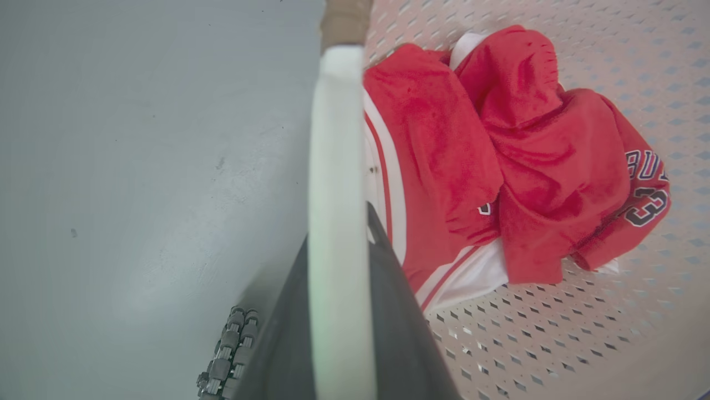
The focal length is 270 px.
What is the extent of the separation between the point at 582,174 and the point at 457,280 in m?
0.14

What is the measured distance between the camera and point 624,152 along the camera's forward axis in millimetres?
219

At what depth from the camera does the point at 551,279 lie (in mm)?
249

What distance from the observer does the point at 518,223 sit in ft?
0.80

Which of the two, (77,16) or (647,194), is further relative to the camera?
(77,16)

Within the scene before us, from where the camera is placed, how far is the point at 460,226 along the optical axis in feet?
0.85

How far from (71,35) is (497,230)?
621 mm

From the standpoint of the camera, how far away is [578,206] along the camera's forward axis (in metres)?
0.23

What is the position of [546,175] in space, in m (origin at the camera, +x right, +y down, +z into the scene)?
(0.171, -0.014, 0.235)

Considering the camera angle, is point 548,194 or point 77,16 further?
point 77,16

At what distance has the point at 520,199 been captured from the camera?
248 mm

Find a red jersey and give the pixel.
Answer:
[471, 138]

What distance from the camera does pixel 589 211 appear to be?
0.22 meters

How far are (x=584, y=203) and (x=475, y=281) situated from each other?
0.12 m

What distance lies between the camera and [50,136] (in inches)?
12.01

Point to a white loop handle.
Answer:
(337, 128)

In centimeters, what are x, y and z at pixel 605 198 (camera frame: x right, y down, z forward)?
(21.6, 0.5, 22.4)

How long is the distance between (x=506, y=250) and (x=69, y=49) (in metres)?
0.62
